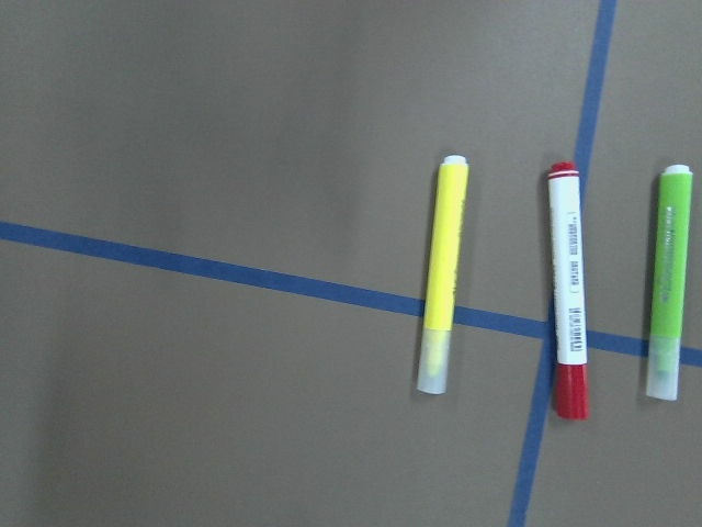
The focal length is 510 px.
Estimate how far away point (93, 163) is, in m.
0.293
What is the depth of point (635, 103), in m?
0.298
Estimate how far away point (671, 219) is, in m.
0.285
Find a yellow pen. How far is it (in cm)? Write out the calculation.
Position in the image: (452, 186)
Endpoints: (431, 393), (455, 155)
Size in the image = √((455 − 431)² + (393 − 155)²) = 239 px
Real size ≈ 13.4 cm
Depth = focal length × real size / size in the image = 510 × 13.4 / 239 = 28.6 cm
